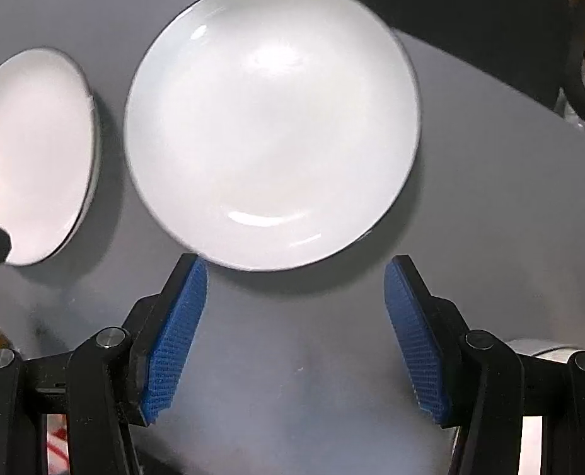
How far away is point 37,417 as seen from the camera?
70 mm

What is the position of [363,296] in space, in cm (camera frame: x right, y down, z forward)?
(4.6, 3.9, 25.0)

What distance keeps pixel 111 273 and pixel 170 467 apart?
174 mm

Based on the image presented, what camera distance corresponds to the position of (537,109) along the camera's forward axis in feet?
0.731

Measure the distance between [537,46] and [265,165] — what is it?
17.49 inches

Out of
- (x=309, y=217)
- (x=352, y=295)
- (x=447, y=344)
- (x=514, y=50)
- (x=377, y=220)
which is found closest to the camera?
(x=447, y=344)

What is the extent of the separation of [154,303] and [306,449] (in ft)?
0.742

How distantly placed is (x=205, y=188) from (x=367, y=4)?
0.378 metres

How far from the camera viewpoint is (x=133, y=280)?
0.271 m

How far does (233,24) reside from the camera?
0.712 feet

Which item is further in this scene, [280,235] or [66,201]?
[66,201]

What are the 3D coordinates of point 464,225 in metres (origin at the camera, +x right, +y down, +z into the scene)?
(0.112, -0.004, 0.237)

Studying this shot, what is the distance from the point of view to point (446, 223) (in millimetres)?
239

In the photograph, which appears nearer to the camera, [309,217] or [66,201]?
[309,217]

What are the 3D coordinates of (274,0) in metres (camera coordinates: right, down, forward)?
(-0.011, -0.144, 0.207)

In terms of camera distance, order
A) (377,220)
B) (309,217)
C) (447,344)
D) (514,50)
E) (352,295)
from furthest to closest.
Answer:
1. (514,50)
2. (352,295)
3. (309,217)
4. (377,220)
5. (447,344)

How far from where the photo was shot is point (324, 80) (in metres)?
0.224

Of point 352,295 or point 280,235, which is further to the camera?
point 352,295

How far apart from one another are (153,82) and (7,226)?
0.620 ft

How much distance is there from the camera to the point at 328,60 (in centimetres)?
21.9

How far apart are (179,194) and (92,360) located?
171 millimetres

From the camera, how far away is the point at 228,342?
0.869 ft

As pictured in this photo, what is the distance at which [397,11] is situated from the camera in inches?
17.35
